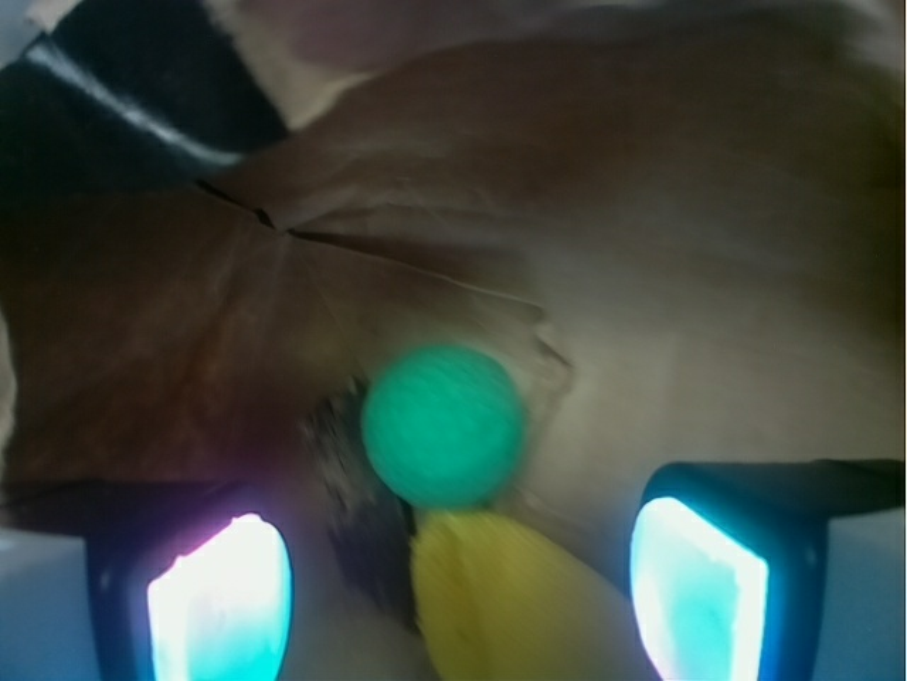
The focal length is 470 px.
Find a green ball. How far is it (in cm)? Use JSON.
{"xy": [442, 417], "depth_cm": 10.5}
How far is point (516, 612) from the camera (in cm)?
10.0
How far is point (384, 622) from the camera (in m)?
0.13
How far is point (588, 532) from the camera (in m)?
0.13
